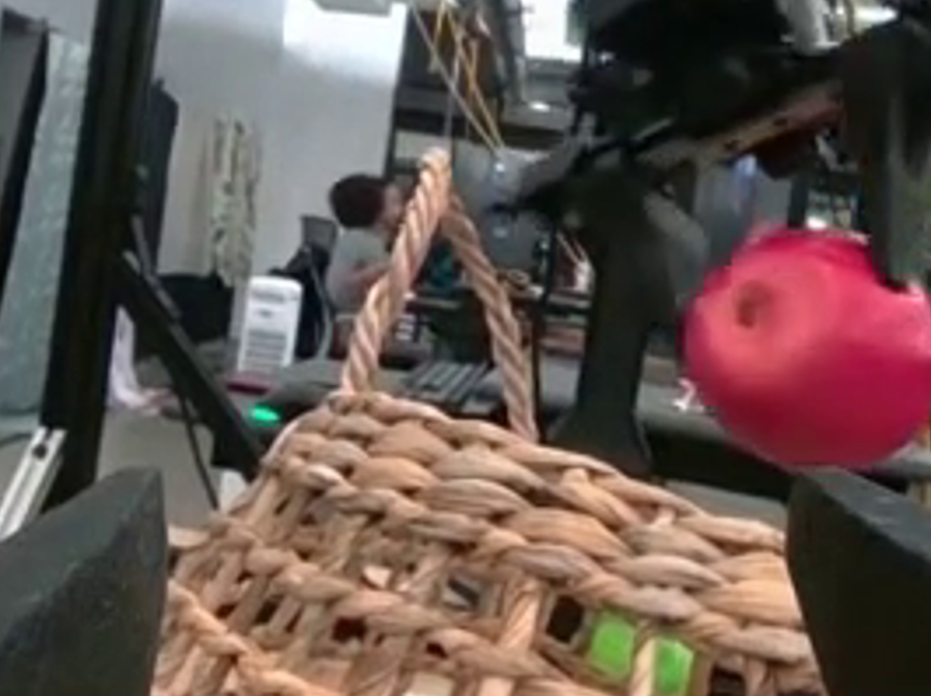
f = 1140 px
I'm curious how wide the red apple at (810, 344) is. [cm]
8.0 cm
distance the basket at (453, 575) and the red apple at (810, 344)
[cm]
17.0 cm
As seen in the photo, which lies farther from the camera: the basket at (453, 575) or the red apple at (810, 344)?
the red apple
